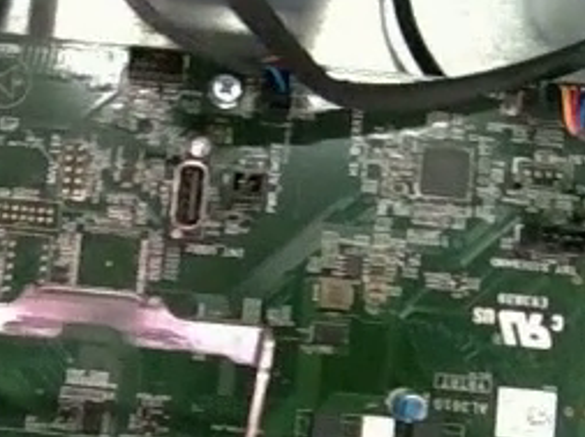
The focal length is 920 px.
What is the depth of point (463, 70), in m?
0.22
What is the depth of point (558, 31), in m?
0.23
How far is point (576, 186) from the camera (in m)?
0.21
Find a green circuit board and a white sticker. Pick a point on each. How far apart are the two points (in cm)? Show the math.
Green circuit board: pixel (475, 264), depth ~ 20.8 cm
White sticker: pixel (526, 412), depth ~ 20.5 cm
Gap in the image plane ~ 3.5 cm
Depth gap = 20.8 - 20.5 = 0.3 cm
Distance = sqrt(gap in the image plane**2 + depth gap**2) = sqrt(3.5**2 + 0.3**2) = 3.5 cm
